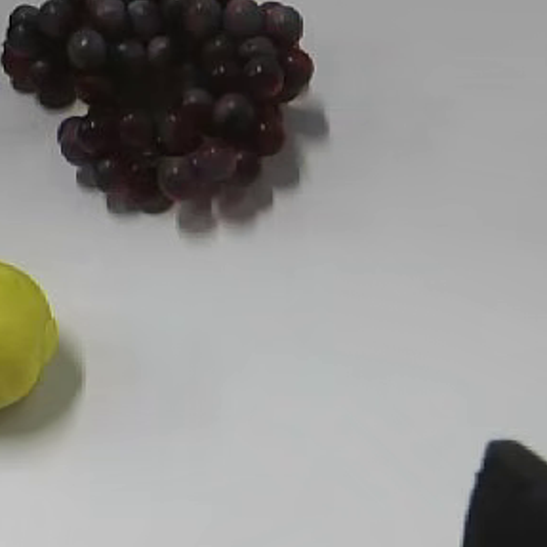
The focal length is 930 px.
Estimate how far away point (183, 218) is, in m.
0.43
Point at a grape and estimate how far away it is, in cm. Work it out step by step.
Location: (166, 69)
Endpoints: (59, 148), (271, 1)
Apparent size = sqrt((271 - 59)^2 + (148 - 1)^2) = 258 px
True size ≈ 12.1 cm
Depth = focal length * true size / apparent size = 930 * 12.1 / 258 = 43.6 cm
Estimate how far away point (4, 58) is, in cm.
45.9
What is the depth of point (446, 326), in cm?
38.8
